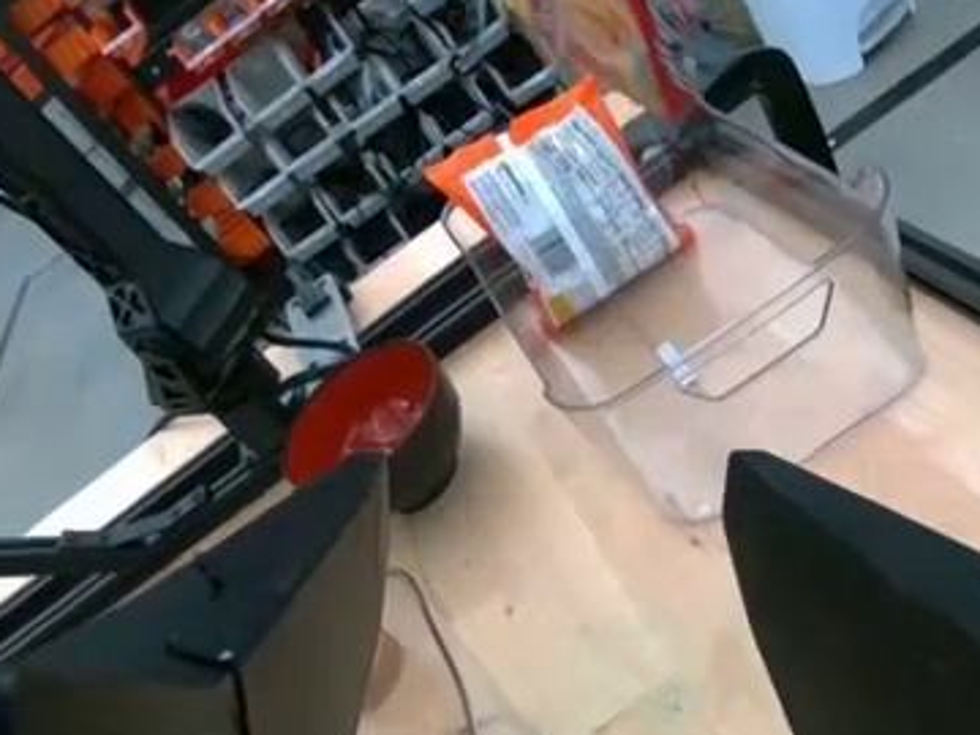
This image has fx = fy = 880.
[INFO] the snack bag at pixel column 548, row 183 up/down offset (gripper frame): down 1.7 inches
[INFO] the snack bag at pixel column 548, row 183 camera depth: 20.3 inches
